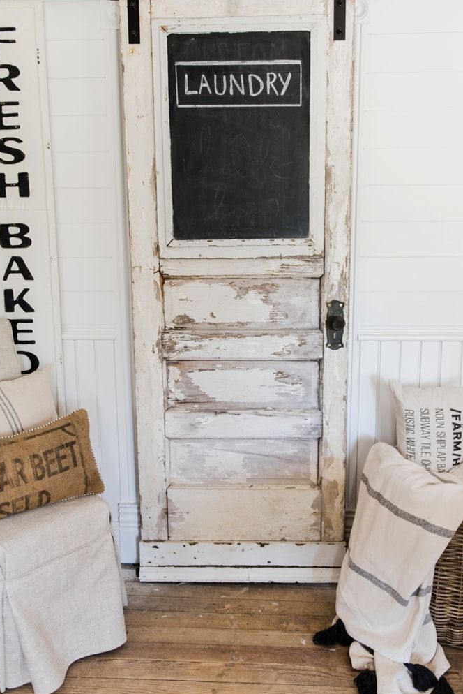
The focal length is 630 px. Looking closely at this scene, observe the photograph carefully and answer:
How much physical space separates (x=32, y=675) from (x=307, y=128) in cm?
200

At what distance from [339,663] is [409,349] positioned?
1143mm

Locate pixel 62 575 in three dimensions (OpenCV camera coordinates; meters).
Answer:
(-0.53, 0.71, 2.01)

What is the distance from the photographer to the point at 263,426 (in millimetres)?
2476

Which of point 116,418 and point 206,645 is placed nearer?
point 206,645

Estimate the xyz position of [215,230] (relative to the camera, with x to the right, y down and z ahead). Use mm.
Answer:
(-58, -432, 2333)

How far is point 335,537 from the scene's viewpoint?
8.31 ft

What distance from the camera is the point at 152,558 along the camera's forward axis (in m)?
2.56

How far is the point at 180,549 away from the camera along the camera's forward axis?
2546mm

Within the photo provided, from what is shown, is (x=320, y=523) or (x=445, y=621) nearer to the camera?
(x=445, y=621)

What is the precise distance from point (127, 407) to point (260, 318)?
26.0 inches

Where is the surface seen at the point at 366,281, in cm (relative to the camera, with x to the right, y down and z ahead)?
(52, -26, 244)

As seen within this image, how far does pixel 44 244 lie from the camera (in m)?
2.43

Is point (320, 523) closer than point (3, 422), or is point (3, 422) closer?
point (3, 422)

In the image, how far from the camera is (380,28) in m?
2.23

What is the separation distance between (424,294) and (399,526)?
89 centimetres

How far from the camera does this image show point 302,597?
2.45 m

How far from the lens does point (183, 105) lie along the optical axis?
225 centimetres

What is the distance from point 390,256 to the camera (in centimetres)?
241

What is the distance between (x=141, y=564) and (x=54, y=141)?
1.68 m

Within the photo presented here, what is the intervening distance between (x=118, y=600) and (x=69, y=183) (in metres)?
1.50
